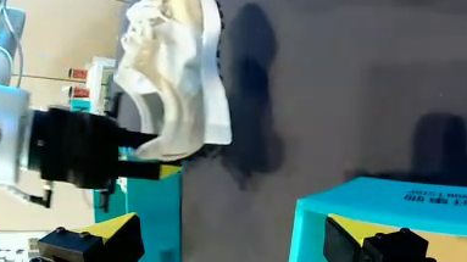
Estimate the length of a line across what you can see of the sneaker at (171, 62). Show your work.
Physical size: about 12.4 cm
Edges: (118, 68), (217, 58)
Size in pixels = sqrt((217 - 118)^2 + (68 - 58)^2) = 100 px
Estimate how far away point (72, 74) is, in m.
1.814
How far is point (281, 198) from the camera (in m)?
0.383
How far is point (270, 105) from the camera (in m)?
0.413
